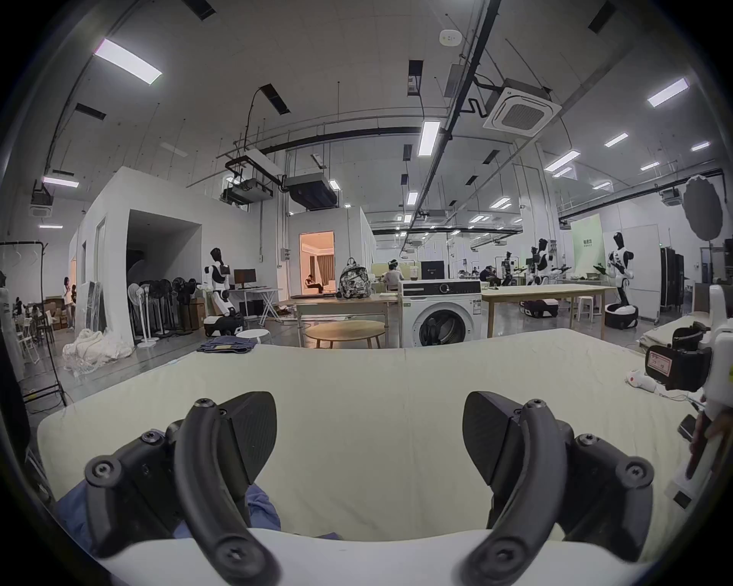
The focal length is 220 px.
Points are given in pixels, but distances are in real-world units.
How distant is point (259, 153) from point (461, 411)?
15.398 ft

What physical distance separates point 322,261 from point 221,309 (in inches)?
165.74

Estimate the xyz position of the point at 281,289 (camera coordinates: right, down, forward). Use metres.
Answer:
(-2.388, -0.101, 5.778)

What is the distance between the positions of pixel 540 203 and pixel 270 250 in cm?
832.5

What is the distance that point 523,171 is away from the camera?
4990 mm

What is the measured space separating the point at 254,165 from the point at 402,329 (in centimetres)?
479.4

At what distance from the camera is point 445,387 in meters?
0.580

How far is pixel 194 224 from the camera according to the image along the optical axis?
3.742m

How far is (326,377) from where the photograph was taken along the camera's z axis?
69.1 cm

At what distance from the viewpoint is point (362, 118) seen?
3455 mm

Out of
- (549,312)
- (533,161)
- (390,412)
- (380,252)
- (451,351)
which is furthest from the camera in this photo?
(380,252)

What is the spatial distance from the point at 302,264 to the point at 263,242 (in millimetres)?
1581

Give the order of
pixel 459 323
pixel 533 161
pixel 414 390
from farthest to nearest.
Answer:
1. pixel 533 161
2. pixel 459 323
3. pixel 414 390

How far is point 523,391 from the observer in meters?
0.471

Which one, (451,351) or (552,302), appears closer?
(451,351)

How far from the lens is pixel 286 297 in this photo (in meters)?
6.380

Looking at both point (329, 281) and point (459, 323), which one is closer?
point (459, 323)

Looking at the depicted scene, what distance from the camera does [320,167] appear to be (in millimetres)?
6901

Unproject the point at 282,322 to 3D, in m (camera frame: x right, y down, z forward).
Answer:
(-1.907, 0.664, 4.679)

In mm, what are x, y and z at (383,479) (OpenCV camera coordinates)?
(28, 313, 278)

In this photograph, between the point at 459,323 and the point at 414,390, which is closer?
the point at 414,390

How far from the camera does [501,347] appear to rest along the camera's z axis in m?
0.831

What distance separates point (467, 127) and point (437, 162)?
1.915 m
